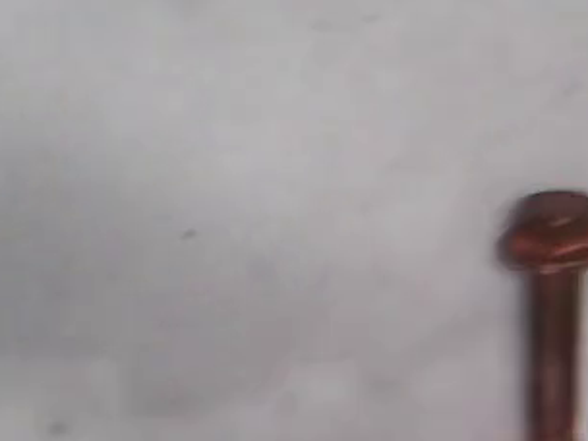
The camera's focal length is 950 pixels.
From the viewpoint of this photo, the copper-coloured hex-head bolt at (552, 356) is 6.6 in away.
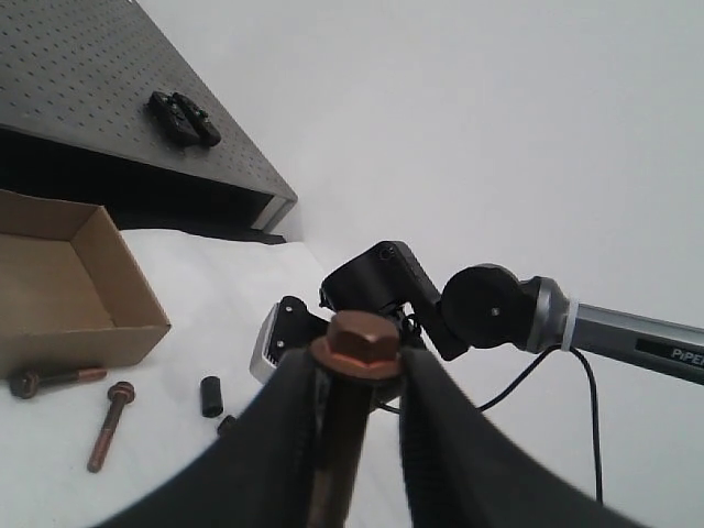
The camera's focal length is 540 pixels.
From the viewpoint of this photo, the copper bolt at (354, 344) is 4.3 in away.
